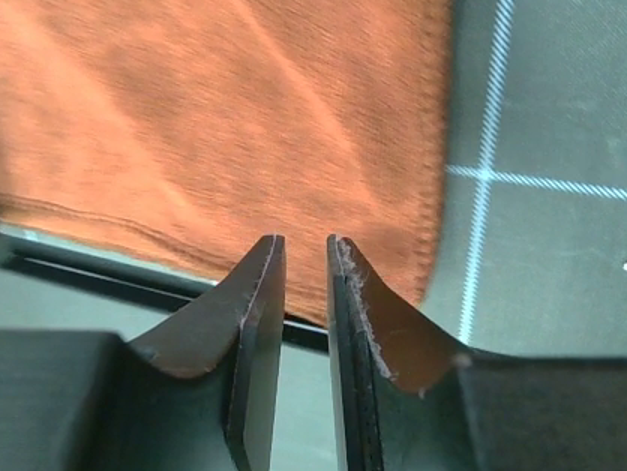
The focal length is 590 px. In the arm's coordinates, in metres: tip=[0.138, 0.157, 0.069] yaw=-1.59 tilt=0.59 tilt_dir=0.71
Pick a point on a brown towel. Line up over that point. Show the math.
Brown towel: pixel (153, 36)
Where the gripper would land: (377, 165)
Offset right in the image ≈ -0.086 m
Offset up in the image ≈ 0.036 m
Image right, in the arm's axes = (cos(yaw), sin(yaw)) = (cos(-1.59), sin(-1.59)) = (-0.019, -1.000)
Image up, in the arm's axes = (-sin(yaw), cos(yaw)) = (1.000, -0.019)
Move = offset right × image right + offset up × image up = -0.086 × (-0.019, -1.000) + 0.036 × (1.000, -0.019) = (0.038, 0.085) m
Goal = tip + move = (0.138, 0.157) + (0.038, 0.085) = (0.176, 0.242) m
Length of the move = √(0.038² + 0.085²) = 0.093 m
Already lined up (within 0.02 m)? 0.093 ≥ 0.02, so no
